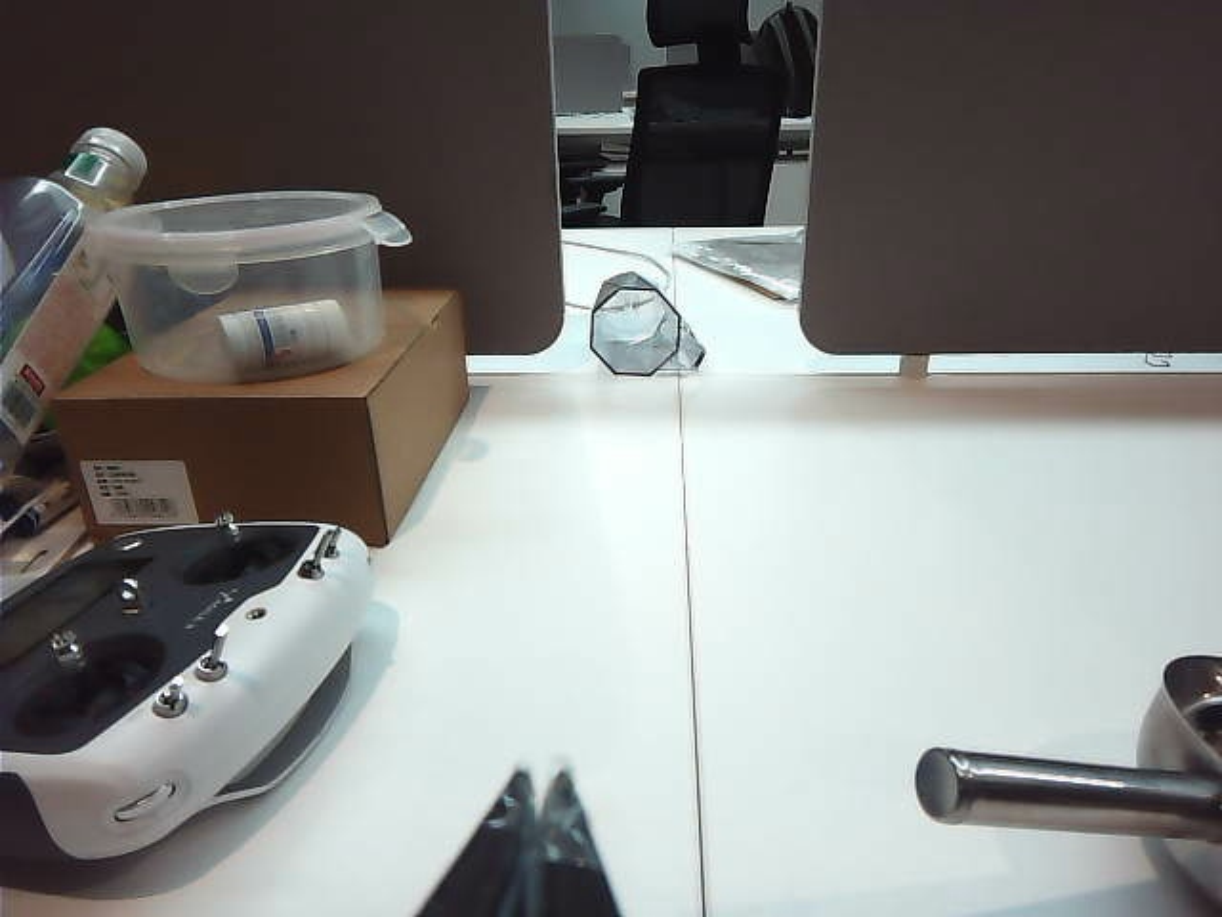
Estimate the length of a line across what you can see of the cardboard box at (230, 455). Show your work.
Real span ~ 26.9 cm
Opposite edges: (81, 493), (467, 397)
Span in pixels = sqrt((467 - 81)**2 + (493 - 397)**2) = 398 px
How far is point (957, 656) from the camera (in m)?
0.404
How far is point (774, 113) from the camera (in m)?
2.211
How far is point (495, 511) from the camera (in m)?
0.538
